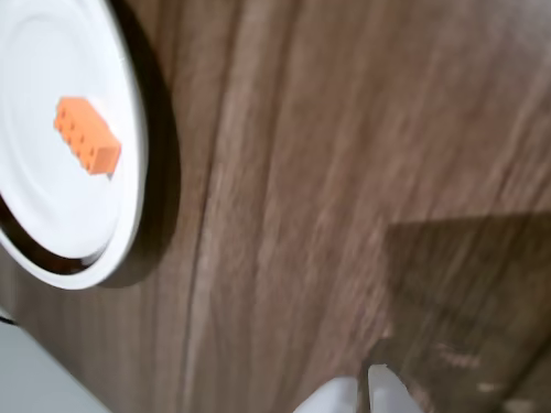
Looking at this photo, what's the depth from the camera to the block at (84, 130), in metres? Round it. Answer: 0.18 m
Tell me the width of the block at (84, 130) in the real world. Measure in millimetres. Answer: 21 mm
